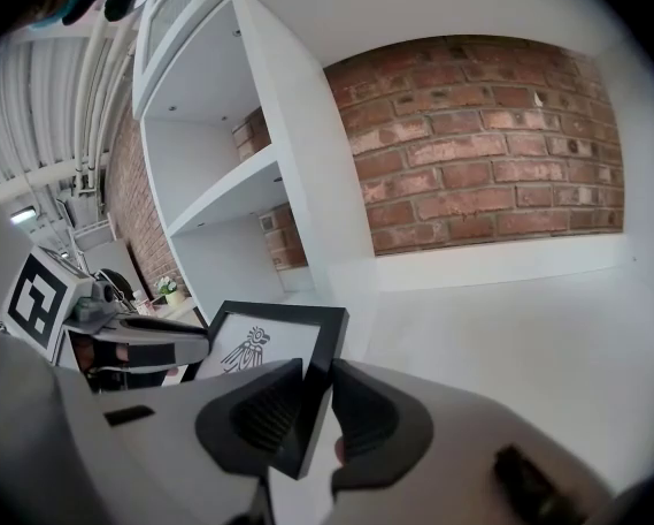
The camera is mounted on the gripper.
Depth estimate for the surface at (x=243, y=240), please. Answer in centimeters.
roughly 38.0 centimeters
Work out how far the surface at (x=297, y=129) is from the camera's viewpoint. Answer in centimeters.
roughly 12.5 centimeters
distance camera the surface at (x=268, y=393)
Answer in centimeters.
roughly 6.5 centimeters
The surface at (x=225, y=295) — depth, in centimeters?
roughly 31.9 centimeters
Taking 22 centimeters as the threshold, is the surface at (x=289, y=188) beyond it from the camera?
no
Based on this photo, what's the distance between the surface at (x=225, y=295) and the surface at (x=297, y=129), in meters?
roughly 0.320 meters
